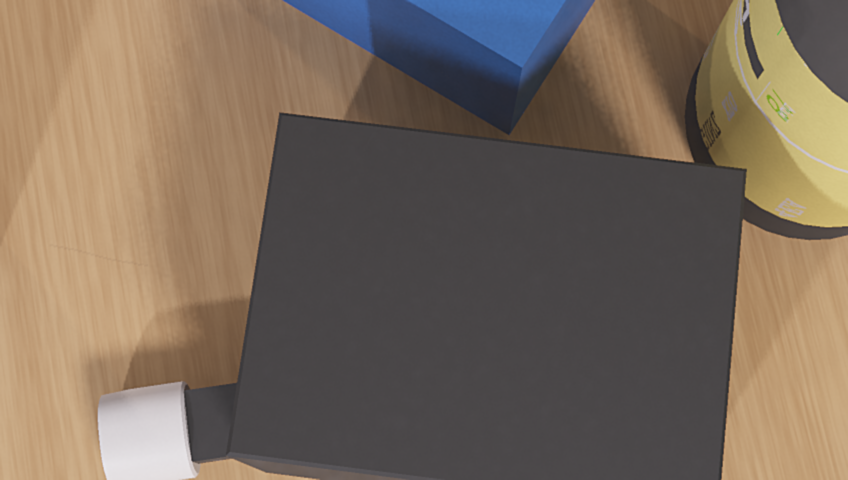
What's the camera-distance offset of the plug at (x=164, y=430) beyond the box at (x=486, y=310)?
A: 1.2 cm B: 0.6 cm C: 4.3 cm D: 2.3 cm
C
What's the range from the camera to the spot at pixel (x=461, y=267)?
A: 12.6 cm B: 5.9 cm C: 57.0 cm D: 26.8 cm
D
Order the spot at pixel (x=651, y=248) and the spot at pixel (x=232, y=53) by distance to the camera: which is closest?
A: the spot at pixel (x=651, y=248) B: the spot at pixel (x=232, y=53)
A
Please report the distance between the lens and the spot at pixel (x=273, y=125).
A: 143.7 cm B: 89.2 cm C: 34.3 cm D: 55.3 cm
C
